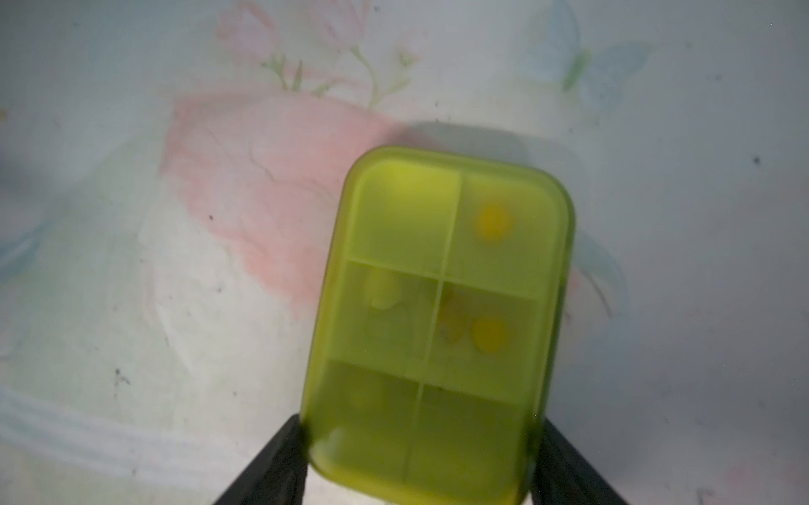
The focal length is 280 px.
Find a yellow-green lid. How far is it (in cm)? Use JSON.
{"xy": [442, 232], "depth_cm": 8.2}
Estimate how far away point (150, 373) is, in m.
0.110
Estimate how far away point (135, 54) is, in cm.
11.7
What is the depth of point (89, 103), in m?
0.117
